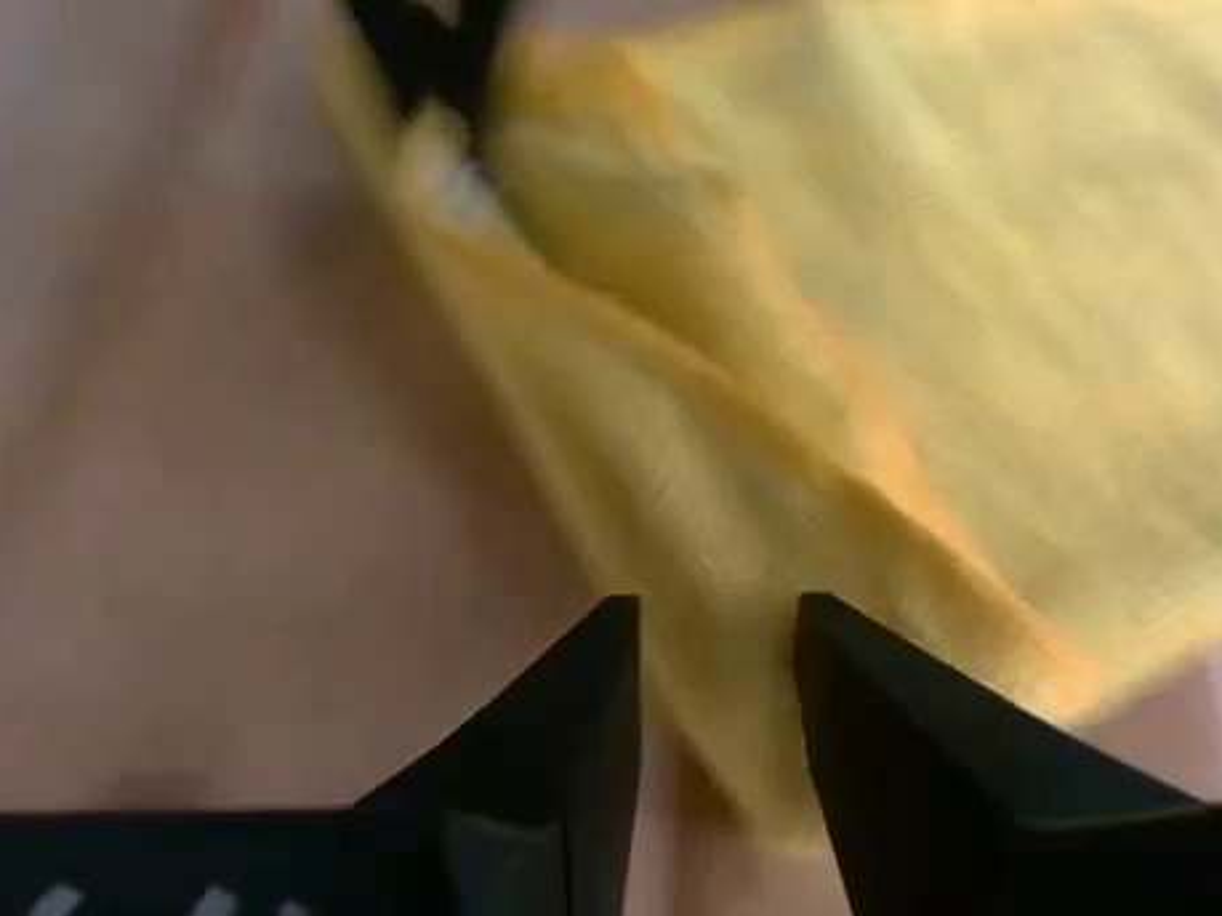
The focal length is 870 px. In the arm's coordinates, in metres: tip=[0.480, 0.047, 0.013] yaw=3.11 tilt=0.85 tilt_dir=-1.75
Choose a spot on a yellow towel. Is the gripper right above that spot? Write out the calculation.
Yellow towel: pixel (959, 294)
Going straight down, the gripper lands at: (714, 645)
Error right in the picture ≈ 0.044 m
Error up in the picture ≈ 0.061 m
Picture right, in the arm's axes = (cos(yaw), sin(yaw)) = (cos(3.11), sin(3.11)) = (-1.000, 0.032)
Picture up, in the arm's axes = (-sin(yaw), cos(yaw)) = (-0.032, -1.000)
Move = error right × picture right + error up × picture up = 0.044 × (-1.000, 0.032) + 0.061 × (-0.032, -1.000) = (-0.046, -0.060) m
New position = tip + move = (0.480, 0.047) + (-0.046, -0.060) = (0.434, -0.013) m
Distance to move = √((-0.046)² + (-0.060)²) = 0.076 m
Lined up (within 0.02 m)? 0.076 ≥ 0.02, so no
